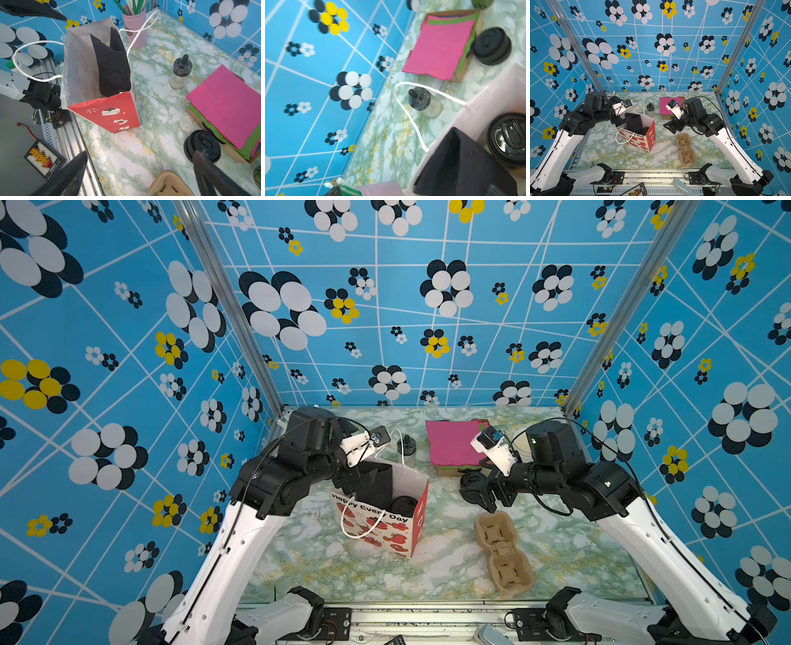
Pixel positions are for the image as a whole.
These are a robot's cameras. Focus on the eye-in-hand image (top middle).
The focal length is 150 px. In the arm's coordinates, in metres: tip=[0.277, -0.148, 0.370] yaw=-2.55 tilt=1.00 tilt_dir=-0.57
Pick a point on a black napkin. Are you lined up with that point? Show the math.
Black napkin: pixel (462, 168)
Where the gripper would land if lowered straight down: (456, 186)
Offset right in the picture ≈ 0.007 m
Offset up in the picture ≈ 0.018 m
Picture right, in the arm's axes = (cos(yaw), sin(yaw)) = (cos(-2.55), sin(-2.55)) = (-0.830, -0.558)
Picture up, in the arm's axes = (-sin(yaw), cos(yaw)) = (0.558, -0.830)
Move = offset right × picture right + offset up × picture up = 0.007 × (-0.830, -0.558) + 0.018 × (0.558, -0.830) = (0.004, -0.019) m
Goal = tip + move = (0.277, -0.148) + (0.004, -0.019) = (0.281, -0.167) m
Distance to move = √(0.004² + (-0.019)²) = 0.019 m
Lined up (within 0.02 m)? 0.019 < 0.02, so yes
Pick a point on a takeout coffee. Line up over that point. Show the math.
Takeout coffee: pixel (516, 140)
Where the gripper would land if lowered straight down: (456, 186)
Offset right in the picture ≈ 0.076 m
Offset up in the picture ≈ 0.061 m
Picture right, in the arm's axes = (cos(yaw), sin(yaw)) = (cos(-2.55), sin(-2.55)) = (-0.830, -0.558)
Picture up, in the arm's axes = (-sin(yaw), cos(yaw)) = (0.558, -0.830)
Move = offset right × picture right + offset up × picture up = 0.076 × (-0.830, -0.558) + 0.061 × (0.558, -0.830) = (-0.029, -0.093) m
Goal = tip + move = (0.277, -0.148) + (-0.029, -0.093) = (0.248, -0.241) m
Distance to move = √((-0.029)² + (-0.093)²) = 0.097 m
Lined up to begin with (within 0.02 m)? 0.097 ≥ 0.02, so no
